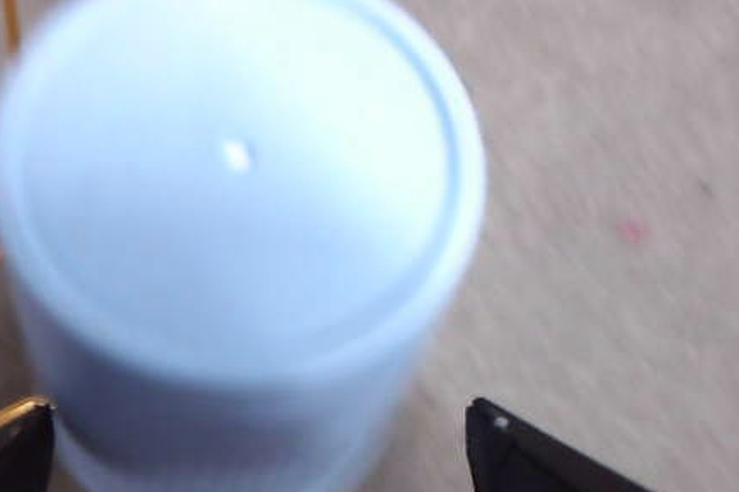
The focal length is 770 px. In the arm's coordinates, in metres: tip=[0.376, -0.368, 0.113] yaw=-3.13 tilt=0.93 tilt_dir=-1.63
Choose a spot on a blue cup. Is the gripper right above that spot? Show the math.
Blue cup: pixel (235, 189)
Spot straight below the gripper: (260, 427)
Offset right in the image ≈ -0.008 m
Offset up in the image ≈ 0.006 m
Image right, in the arm's axes = (cos(yaw), sin(yaw)) = (cos(-3.13), sin(-3.13)) = (-1.000, -0.012)
Image up, in the arm's axes = (-sin(yaw), cos(yaw)) = (0.012, -1.000)
Move = offset right × image right + offset up × image up = -0.008 × (-1.000, -0.012) + 0.006 × (0.012, -1.000) = (0.008, -0.006) m
Target = tip + move = (0.376, -0.368) + (0.008, -0.006) = (0.384, -0.374) m
Distance to move = √(0.008² + (-0.006)²) = 0.010 m
Lined up (within 0.02 m)? 0.010 < 0.02, so yes
